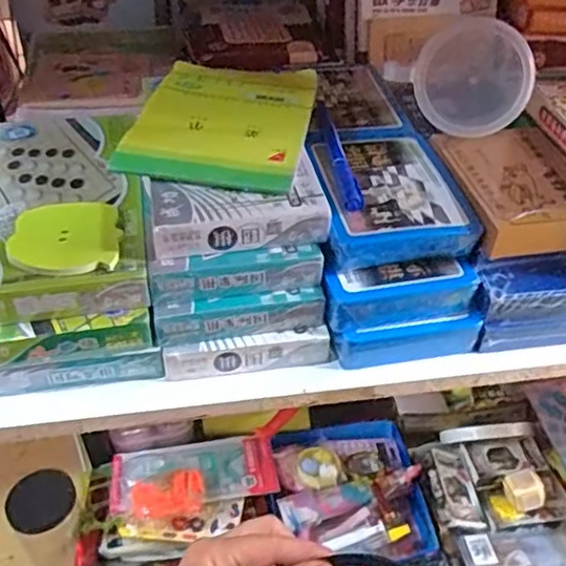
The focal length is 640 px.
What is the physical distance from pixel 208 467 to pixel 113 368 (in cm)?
50.8

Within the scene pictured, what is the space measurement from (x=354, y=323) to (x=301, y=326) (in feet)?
0.122

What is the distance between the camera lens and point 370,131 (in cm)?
53.3

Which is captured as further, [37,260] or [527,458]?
[527,458]

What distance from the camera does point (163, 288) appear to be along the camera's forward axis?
41.2cm

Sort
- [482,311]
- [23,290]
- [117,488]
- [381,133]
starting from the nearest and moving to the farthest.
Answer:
[23,290] < [482,311] < [381,133] < [117,488]

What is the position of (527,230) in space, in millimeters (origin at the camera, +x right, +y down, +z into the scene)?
(166, -37, 426)

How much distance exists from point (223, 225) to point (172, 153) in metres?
0.080

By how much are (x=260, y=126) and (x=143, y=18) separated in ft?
1.045

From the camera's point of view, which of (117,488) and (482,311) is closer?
(482,311)

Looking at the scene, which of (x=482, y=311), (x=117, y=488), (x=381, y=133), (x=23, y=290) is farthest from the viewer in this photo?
(x=117, y=488)

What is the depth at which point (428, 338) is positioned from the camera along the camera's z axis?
460 millimetres

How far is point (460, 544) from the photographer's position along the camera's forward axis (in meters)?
0.806

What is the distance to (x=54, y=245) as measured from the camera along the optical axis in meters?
0.415

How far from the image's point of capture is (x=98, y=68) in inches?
24.67

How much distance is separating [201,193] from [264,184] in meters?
0.043

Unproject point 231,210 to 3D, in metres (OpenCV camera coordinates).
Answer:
(-0.033, -0.048, 0.410)

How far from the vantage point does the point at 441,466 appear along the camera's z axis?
87.6 cm

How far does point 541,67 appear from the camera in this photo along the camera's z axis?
2.042 feet

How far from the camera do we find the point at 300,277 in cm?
43.1

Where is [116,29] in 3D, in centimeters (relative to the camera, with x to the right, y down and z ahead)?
(-18.7, -28.7, 70.8)

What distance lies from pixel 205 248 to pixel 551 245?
24.2cm

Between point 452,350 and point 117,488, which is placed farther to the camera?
point 117,488
